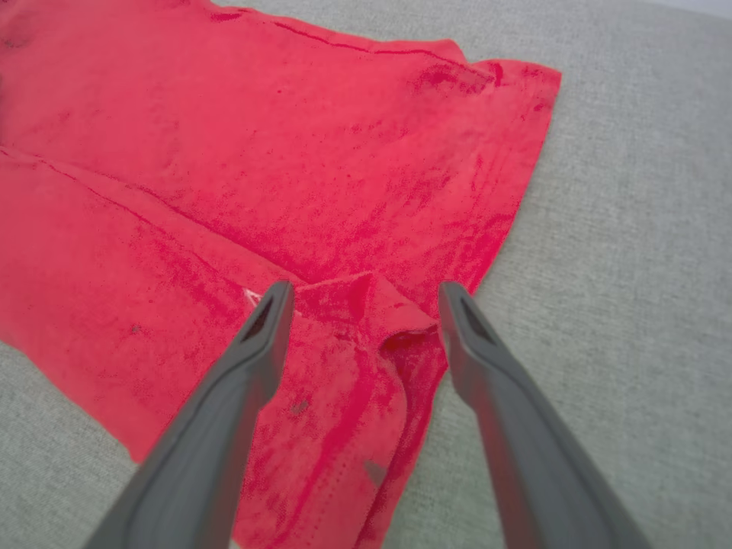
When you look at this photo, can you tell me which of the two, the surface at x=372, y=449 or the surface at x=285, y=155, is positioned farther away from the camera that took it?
That's the surface at x=285, y=155.
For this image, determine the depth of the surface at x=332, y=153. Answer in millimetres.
Roughly 185 mm.
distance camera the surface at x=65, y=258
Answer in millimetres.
Roughly 166 mm from the viewpoint.
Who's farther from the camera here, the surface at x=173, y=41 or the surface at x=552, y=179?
The surface at x=173, y=41 sits farther back.
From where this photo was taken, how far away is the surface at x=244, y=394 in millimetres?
It's about 73 mm away.
